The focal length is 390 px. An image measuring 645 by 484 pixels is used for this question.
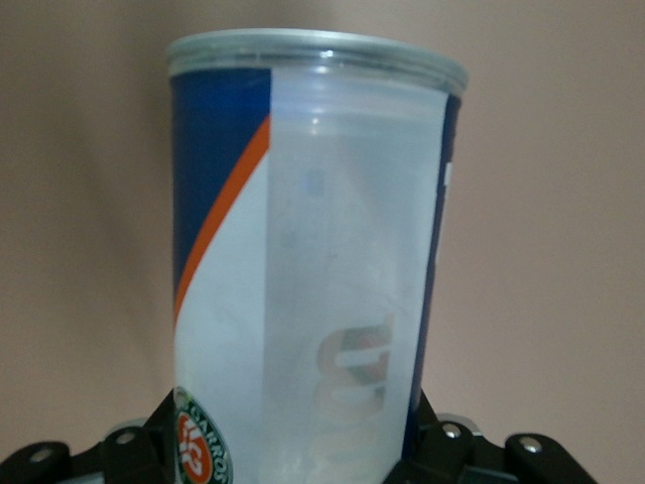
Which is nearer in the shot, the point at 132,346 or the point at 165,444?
the point at 165,444

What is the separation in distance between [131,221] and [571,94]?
1.054 ft

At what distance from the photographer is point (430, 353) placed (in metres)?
0.27

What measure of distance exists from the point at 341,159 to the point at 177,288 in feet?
0.18

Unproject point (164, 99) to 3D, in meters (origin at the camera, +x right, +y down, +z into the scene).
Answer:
(-0.112, -0.101, 0.270)

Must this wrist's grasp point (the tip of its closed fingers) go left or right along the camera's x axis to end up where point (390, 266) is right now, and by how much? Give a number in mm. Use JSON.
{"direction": "right", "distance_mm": 27}

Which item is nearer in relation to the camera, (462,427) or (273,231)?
(273,231)

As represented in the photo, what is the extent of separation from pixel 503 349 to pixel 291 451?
8.75 inches

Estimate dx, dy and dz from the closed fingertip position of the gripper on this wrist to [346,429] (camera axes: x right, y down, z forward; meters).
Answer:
(0.016, -0.012, -0.063)

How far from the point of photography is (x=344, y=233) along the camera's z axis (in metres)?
0.09

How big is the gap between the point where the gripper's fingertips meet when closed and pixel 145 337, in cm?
16.6

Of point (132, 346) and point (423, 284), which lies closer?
point (423, 284)

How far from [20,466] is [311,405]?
73 mm

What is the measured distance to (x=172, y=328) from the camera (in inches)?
10.88

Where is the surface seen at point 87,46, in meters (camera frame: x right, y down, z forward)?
(-0.167, -0.138, 0.271)

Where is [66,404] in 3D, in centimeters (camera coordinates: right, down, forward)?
(-18.8, 11.7, 28.0)

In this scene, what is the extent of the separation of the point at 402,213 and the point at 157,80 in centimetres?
24.4

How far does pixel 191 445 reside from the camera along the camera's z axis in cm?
10.3

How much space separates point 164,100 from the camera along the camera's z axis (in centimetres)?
27.0

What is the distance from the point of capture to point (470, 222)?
271 mm

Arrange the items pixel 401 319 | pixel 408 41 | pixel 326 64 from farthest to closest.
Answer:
pixel 408 41 → pixel 401 319 → pixel 326 64

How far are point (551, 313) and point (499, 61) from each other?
0.18 m

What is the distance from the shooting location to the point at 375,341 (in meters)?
0.10

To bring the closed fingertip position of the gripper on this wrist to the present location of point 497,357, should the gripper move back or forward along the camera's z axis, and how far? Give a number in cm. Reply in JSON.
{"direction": "forward", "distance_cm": 11.0}

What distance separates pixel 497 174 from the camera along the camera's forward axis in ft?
0.89

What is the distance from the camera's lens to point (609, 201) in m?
0.27

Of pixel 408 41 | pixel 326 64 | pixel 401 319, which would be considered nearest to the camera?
pixel 326 64
